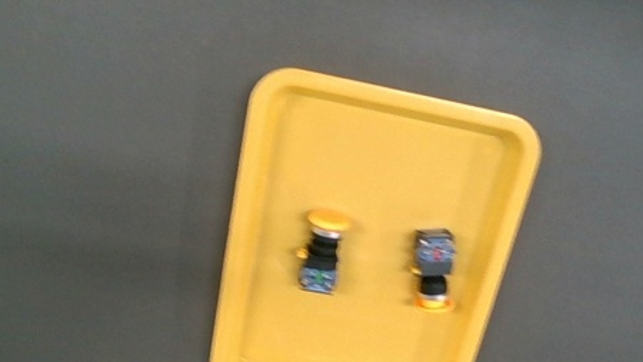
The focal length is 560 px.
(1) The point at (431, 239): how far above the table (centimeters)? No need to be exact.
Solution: roughly 3 cm
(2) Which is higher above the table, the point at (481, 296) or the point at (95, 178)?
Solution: the point at (481, 296)
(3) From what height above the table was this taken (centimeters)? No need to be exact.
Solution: roughly 53 cm
